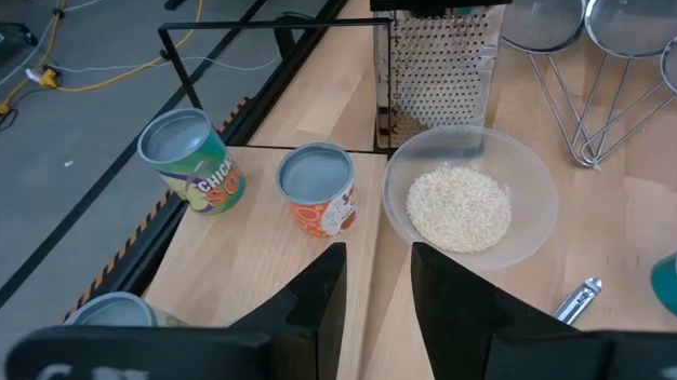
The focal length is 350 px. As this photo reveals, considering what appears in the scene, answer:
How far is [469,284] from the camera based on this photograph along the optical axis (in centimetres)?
7.5

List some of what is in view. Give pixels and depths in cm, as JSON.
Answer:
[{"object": "pale wooden shelf", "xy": [266, 240], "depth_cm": 32.8}, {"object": "orange-labelled can", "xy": [318, 186], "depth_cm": 29.3}, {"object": "green-labelled can", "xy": [190, 159], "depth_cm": 28.9}]

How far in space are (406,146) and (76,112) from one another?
2432 mm

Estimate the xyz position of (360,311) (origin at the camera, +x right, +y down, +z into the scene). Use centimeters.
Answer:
(1.8, 9.7, 27.7)

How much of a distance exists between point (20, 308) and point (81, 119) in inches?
45.00

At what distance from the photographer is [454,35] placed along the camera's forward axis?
0.963 ft

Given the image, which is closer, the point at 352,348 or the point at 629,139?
the point at 352,348

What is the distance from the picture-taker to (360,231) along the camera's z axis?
12.55 inches

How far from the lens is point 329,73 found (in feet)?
1.735

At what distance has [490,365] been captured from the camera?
59 millimetres

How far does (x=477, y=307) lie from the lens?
0.065 m

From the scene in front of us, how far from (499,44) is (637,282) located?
9.55 inches

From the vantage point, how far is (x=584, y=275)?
311mm

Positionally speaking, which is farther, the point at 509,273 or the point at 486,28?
the point at 509,273

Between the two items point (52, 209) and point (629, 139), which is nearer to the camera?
point (629, 139)

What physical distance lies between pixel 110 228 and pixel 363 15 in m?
1.484

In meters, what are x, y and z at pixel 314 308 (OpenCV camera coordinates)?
(-0.005, 0.022, 0.065)

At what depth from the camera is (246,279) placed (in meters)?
0.308
